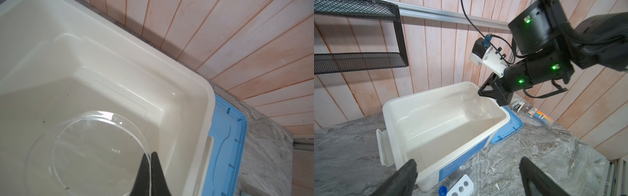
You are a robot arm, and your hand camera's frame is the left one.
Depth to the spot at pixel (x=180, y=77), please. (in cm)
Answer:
18.7 cm
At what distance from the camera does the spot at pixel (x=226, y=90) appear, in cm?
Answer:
40.0 cm
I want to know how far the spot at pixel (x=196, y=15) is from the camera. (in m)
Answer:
0.261 m
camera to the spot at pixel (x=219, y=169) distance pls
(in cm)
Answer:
31.6 cm
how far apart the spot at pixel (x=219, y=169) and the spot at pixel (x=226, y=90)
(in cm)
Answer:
24.9 cm
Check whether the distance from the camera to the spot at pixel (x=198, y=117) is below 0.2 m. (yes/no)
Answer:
yes
